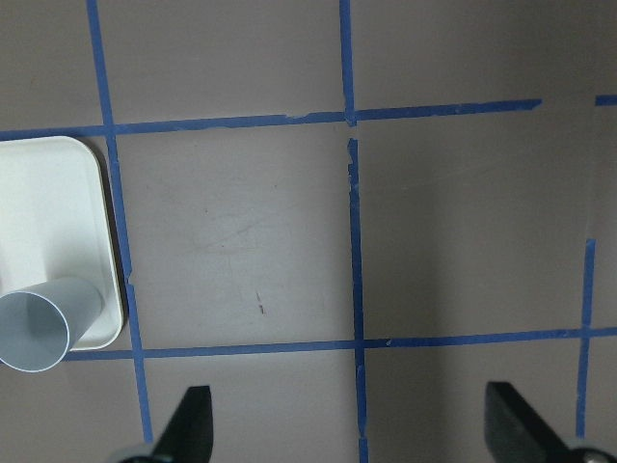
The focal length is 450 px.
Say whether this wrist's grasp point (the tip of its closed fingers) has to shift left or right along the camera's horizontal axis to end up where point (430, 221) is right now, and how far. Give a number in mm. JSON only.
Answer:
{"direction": "right", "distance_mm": 109}

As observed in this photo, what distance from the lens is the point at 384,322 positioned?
480mm

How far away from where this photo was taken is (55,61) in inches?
17.08

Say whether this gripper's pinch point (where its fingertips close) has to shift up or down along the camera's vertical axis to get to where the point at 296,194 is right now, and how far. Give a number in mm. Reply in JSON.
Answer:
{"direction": "up", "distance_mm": 96}

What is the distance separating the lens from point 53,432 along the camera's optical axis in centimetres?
51.1

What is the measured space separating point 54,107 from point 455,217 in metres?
0.418

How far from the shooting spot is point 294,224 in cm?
46.1

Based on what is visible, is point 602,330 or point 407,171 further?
point 602,330

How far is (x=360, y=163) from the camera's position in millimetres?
449

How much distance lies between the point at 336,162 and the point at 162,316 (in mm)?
249

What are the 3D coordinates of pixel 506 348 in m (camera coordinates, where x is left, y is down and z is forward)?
(-0.211, 0.128, 0.484)

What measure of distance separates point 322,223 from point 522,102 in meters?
0.229

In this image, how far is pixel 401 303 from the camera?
18.74 inches

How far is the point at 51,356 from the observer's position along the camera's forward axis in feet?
1.389

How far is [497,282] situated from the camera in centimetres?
47.0

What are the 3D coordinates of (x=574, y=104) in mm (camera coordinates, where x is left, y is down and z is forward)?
(-256, -124, 435)

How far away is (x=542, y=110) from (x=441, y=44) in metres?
0.119

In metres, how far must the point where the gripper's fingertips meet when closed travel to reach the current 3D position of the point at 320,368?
0.344

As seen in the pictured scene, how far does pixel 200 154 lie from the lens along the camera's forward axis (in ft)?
1.474

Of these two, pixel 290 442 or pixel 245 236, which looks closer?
pixel 245 236

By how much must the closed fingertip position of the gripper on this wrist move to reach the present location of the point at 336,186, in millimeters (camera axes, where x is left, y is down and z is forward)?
(-13, -103, 293)

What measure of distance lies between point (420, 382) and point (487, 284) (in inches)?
5.15

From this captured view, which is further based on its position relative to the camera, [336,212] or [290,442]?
[290,442]

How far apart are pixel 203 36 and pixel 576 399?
551mm

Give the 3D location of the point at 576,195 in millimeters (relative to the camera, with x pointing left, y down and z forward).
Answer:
(-269, -36, 452)
